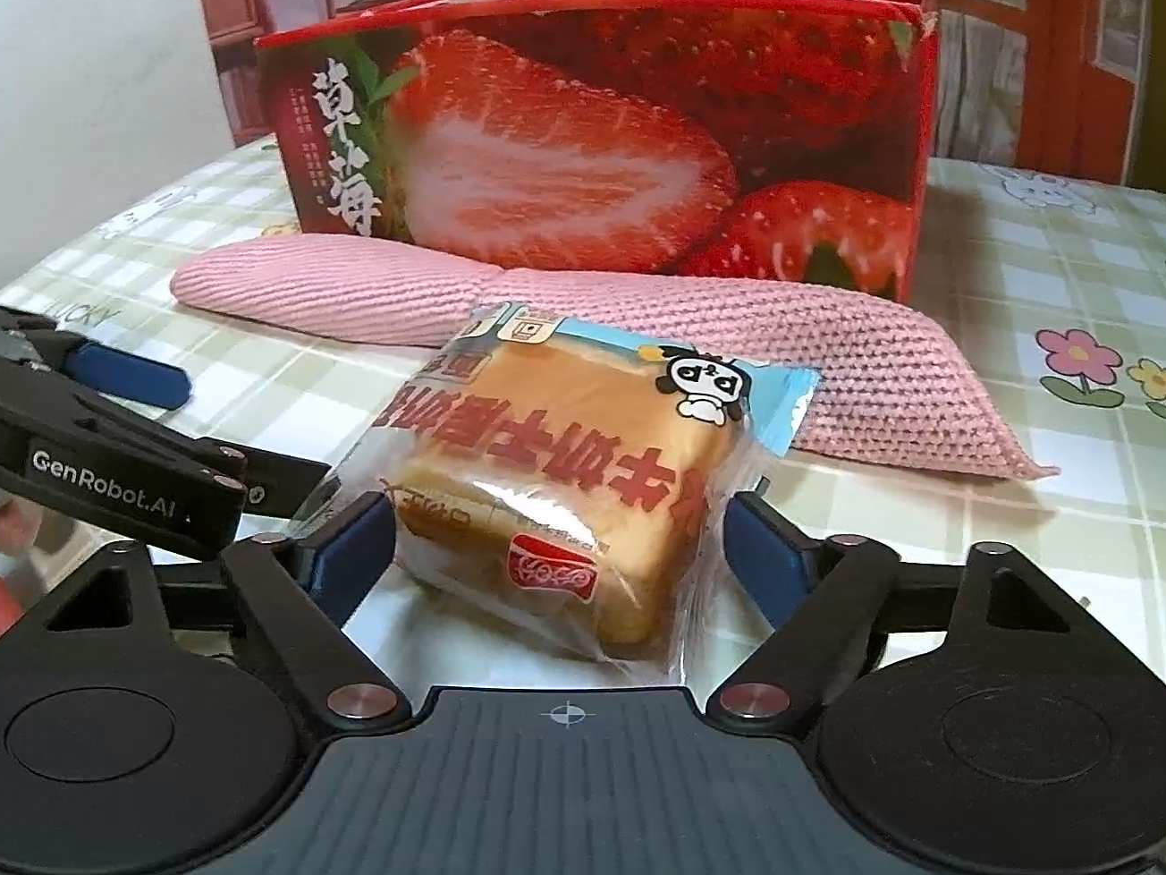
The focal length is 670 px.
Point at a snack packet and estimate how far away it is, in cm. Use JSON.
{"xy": [558, 467], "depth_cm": 13.1}
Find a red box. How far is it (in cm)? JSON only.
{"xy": [692, 120], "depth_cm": 20.3}
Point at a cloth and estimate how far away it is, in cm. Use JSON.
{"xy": [896, 399], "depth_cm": 17.4}
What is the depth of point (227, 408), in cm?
25.4
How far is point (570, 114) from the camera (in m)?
0.23
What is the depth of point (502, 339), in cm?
16.5
